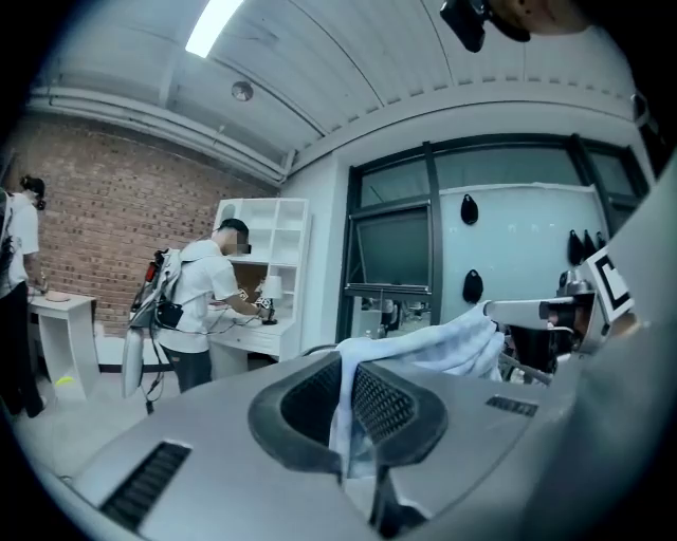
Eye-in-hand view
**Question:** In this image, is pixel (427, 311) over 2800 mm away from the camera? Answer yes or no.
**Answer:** No.

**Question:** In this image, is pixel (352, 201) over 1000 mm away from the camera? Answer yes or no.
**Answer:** Yes.

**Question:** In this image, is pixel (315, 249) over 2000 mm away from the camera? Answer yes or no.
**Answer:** No.

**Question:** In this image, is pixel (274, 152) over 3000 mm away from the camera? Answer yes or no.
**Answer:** No.

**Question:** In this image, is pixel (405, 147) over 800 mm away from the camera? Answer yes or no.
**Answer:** Yes.

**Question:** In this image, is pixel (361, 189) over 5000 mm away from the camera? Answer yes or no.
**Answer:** No.

